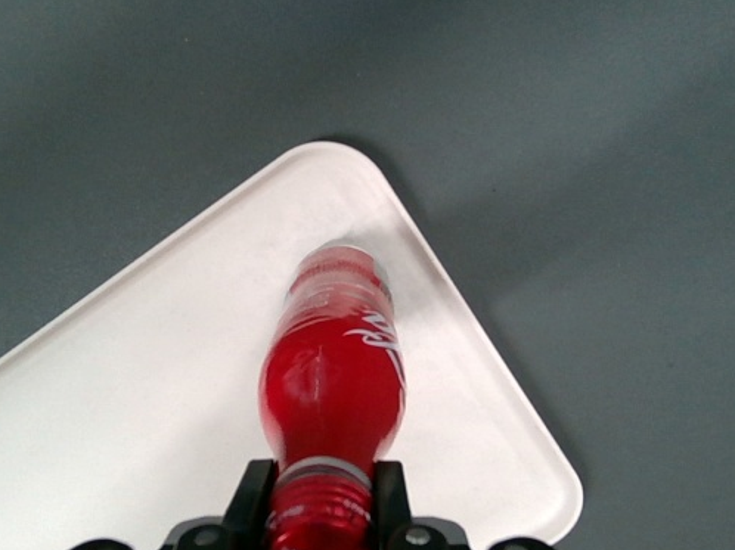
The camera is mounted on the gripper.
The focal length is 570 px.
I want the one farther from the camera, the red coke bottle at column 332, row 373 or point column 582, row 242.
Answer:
Point column 582, row 242 is the farther one.
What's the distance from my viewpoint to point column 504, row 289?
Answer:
About 29.6 cm.
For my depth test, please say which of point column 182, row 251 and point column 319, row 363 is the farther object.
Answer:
Point column 182, row 251, by depth.
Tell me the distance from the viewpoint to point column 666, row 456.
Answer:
I'd say 31.8 cm.
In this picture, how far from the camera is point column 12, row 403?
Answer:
Close to 31.0 cm.
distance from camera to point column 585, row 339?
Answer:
I'd say 30.2 cm.
